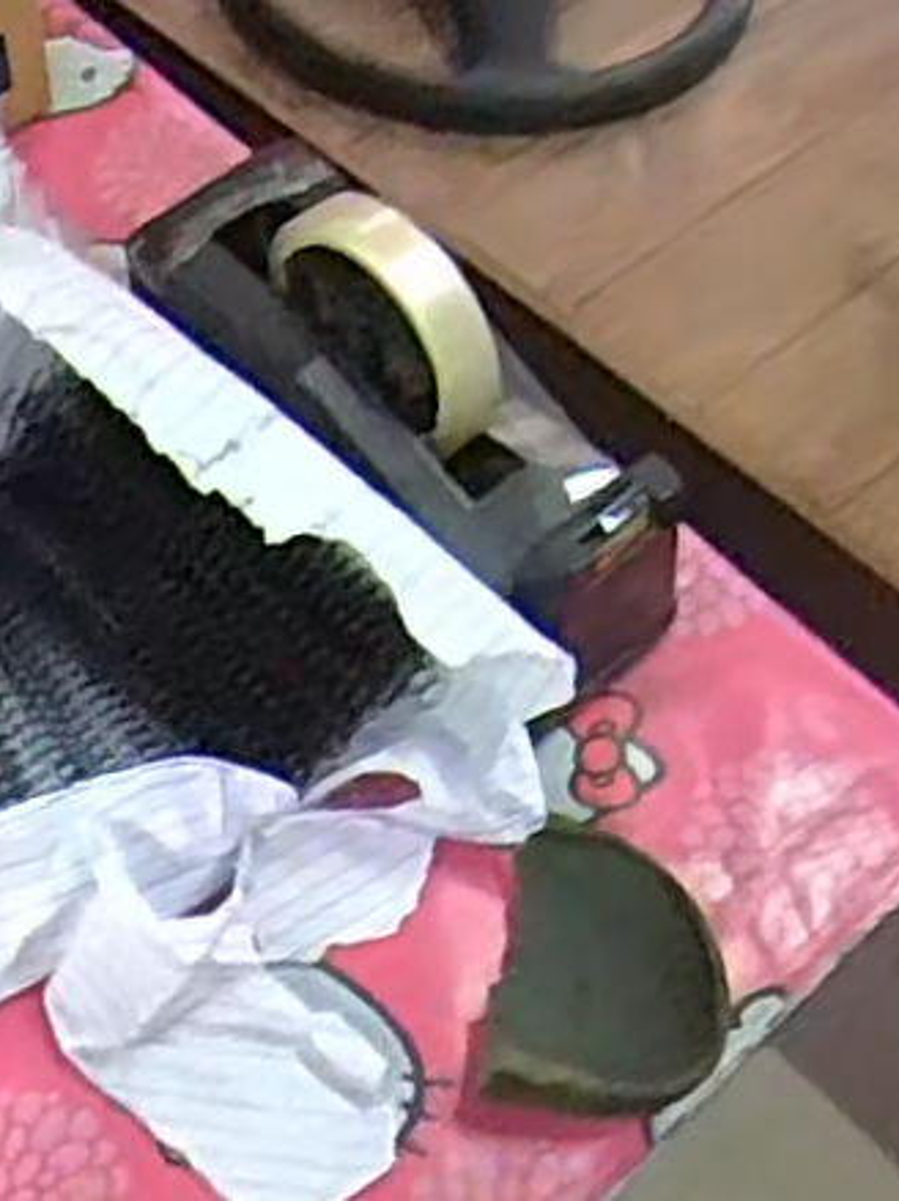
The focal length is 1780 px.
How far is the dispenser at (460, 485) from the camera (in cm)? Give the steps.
Edge pixels: (185, 197), (671, 625)
Physical size: about 21.3 cm
Size in pixels = sqrt((671 - 185)^2 + (625 - 197)^2) = 648 px
Distance from the camera = focal length * physical size / size in pixels = 1780 * 21.3 / 648 = 58.5 cm
